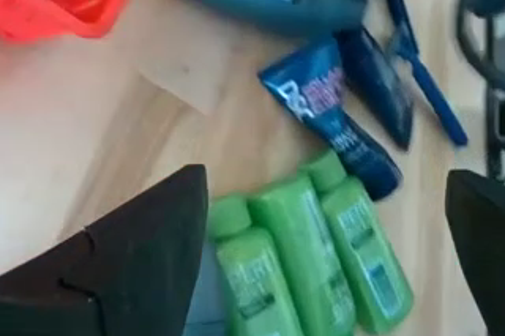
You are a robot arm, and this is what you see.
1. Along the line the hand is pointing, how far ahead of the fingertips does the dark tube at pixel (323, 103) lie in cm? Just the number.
16.0
